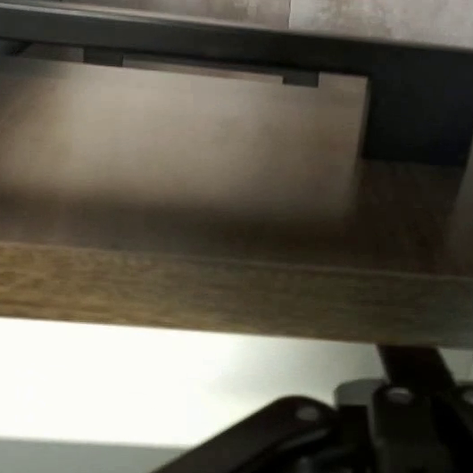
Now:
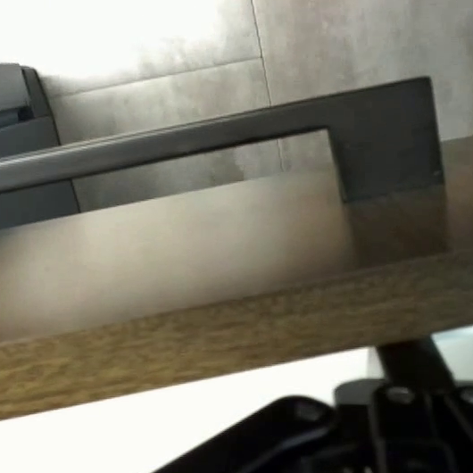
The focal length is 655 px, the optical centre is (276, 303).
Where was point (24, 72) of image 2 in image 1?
out of view
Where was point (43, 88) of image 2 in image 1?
out of view
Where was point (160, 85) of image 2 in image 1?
out of view
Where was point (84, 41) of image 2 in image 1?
out of view
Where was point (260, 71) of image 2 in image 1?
out of view
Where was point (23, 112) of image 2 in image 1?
out of view
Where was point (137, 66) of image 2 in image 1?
out of view
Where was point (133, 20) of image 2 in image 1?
out of view
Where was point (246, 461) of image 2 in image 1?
on the gripper
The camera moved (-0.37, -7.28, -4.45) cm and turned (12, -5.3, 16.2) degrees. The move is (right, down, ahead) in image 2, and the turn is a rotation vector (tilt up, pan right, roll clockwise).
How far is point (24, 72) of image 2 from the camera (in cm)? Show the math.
Same point in image 1: out of view, so can't triangulate
Depth ≈ 84.0 cm
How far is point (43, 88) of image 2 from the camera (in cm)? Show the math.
Same point in image 1: out of view, so can't triangulate
Depth ≈ 89.3 cm
